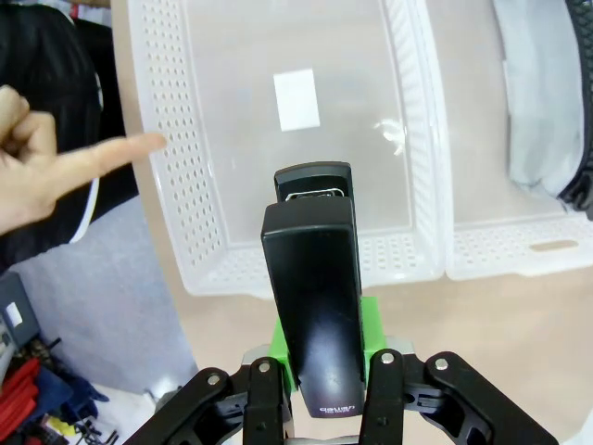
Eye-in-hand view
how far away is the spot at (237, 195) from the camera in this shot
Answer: 32.0 cm
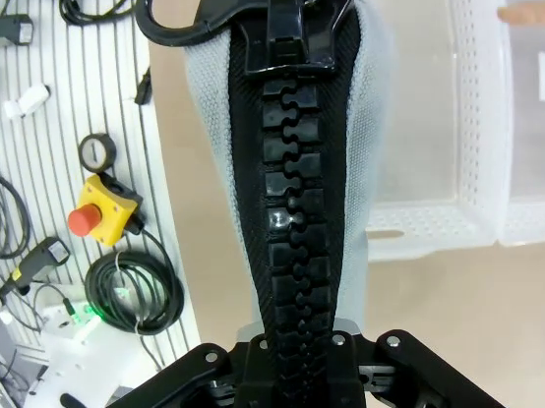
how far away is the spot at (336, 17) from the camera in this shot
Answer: 7.6 cm
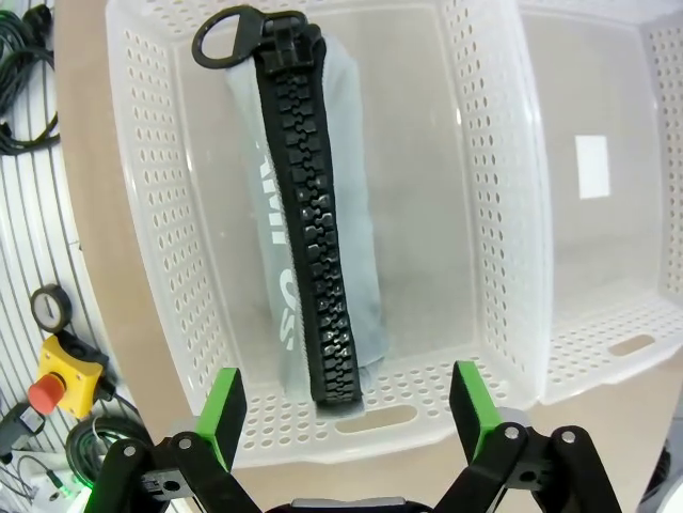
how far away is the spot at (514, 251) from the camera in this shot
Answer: 22.2 cm
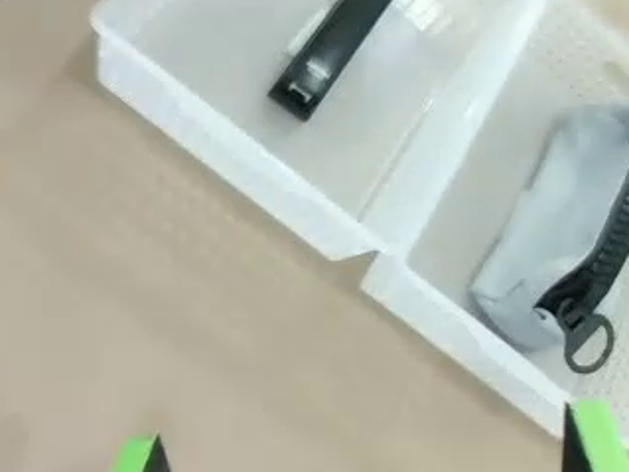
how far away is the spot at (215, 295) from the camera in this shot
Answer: 42.4 cm
